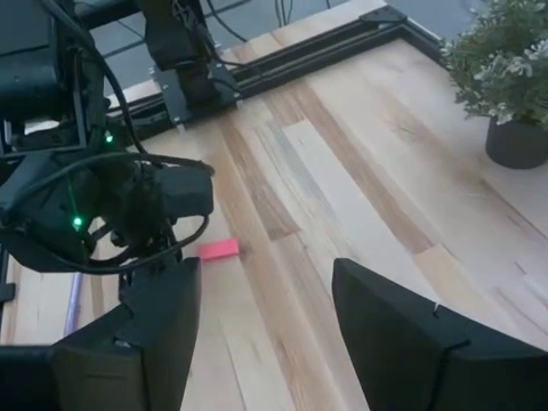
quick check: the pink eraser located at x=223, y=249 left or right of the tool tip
Left
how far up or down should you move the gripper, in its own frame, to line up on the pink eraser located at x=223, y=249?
Down: 155 millimetres
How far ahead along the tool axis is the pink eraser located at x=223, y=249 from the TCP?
Around 319 millimetres
